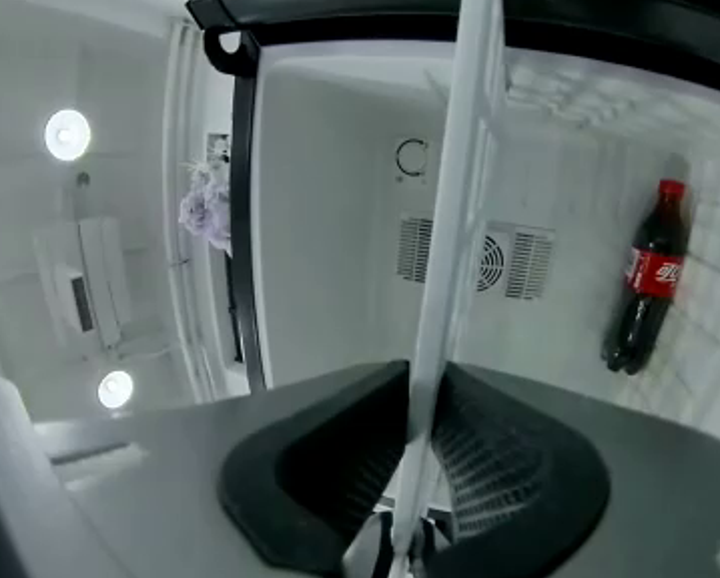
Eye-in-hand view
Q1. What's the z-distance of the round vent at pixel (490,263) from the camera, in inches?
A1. 13.5

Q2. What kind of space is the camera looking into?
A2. A white refrigerator-like compartment

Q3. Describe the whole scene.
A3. A gripper with dark fingers reaches towards a white compartment that looks like the inside of a fridge, with a pale bar or shelf edge running between the fingers. A bottle of dark drink with a red cap and red label lies to the right, and there are vents on the back wall. To the left, outside the compartment, are two bright round lights and some pale purple flowers.

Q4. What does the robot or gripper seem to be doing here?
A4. It seems to be working inside an open fridge-like compartment, with its dark gripper fingers around a white rack or shelf edge.

